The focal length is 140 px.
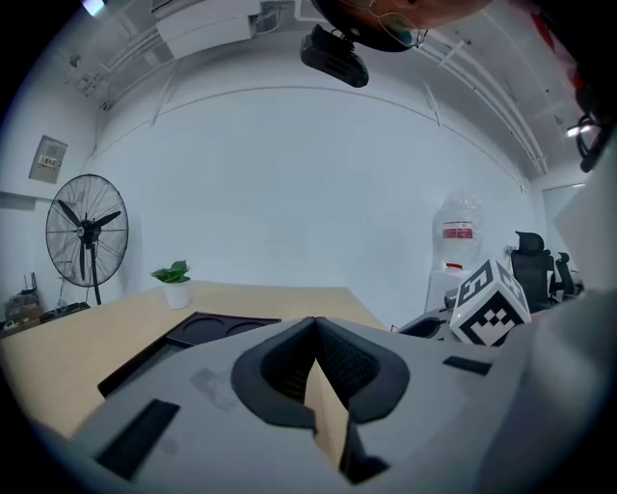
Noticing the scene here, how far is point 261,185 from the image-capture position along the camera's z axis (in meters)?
0.720

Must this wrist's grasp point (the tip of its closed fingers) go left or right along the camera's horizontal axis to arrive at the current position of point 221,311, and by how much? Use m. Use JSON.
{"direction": "left", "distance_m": 0.300}

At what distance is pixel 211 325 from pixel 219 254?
597 mm

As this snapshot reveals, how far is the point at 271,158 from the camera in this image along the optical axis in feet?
2.350

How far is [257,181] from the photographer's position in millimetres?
717

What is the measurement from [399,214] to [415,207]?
5.57 inches

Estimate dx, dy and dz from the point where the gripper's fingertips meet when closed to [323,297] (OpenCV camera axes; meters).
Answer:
(0.041, 0.151, 0.452)

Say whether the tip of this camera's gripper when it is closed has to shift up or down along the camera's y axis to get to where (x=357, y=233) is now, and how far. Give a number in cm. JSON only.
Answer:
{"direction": "up", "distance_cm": 12.3}

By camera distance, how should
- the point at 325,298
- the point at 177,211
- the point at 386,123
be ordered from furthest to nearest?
1. the point at 386,123
2. the point at 177,211
3. the point at 325,298

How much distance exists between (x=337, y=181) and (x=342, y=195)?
81mm

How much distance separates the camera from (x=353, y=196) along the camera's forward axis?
76.6 centimetres

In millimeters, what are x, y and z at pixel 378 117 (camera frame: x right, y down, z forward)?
(468, -903, 761)

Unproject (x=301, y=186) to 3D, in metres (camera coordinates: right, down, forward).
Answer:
(-0.052, -0.318, 0.739)

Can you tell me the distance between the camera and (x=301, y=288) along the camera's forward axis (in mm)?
662

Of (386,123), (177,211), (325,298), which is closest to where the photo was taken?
(325,298)

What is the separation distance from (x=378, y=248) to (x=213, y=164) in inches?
42.23

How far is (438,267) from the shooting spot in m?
0.740

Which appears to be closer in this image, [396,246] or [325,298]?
[325,298]

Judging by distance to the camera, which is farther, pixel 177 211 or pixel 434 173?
pixel 434 173

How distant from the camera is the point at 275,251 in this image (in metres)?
0.743

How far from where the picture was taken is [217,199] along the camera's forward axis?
0.700m

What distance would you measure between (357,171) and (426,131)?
2.723 feet

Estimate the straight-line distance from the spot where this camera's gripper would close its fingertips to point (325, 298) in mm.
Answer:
468

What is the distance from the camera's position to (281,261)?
0.748 metres

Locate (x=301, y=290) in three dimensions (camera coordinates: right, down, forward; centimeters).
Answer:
(-4.4, 20.0, 63.9)

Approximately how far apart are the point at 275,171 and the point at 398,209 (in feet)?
2.464
